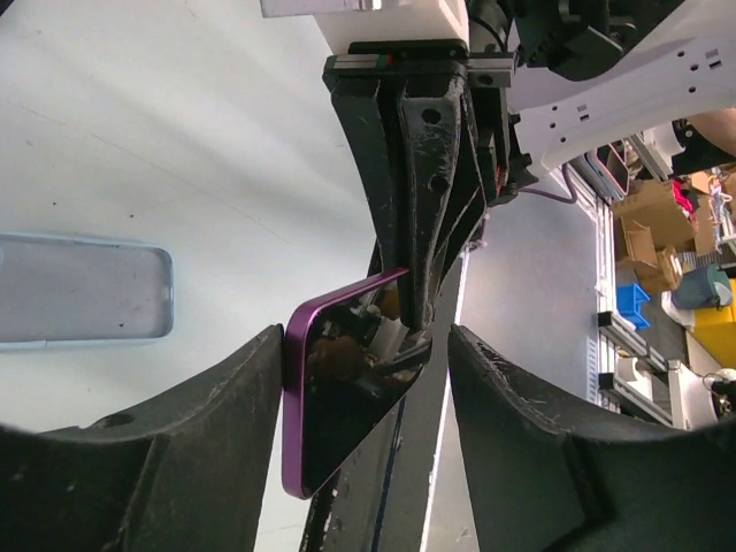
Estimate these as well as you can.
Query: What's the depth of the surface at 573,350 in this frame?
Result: 29.7 in
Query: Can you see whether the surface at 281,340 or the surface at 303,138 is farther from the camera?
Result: the surface at 303,138
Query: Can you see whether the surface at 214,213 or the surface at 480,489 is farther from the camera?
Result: the surface at 214,213
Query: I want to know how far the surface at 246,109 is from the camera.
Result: 17.6 in
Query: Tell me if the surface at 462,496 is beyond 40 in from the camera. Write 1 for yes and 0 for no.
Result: 0
